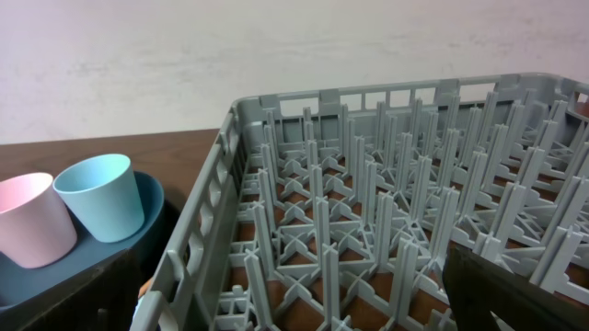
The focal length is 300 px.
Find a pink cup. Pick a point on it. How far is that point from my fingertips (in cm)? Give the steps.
Where the fingertips would meet: at (291, 273), depth: about 9.5 cm
Pink cup: at (32, 221), depth: about 28.8 cm
Forward = object depth - fingertip depth = 28.8 - 9.5 = 19.3 cm
Right of the fingertips: about -25.3 cm
Down from the fingertips: about 2.1 cm
Total distance = sqrt(forward^2 + right^2 + down^2) = sqrt(19.3^2 + (-25.3)^2 + 2.1^2) = 31.9 cm
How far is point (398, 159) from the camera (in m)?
0.361
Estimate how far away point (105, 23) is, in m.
0.521
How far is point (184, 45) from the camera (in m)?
0.533
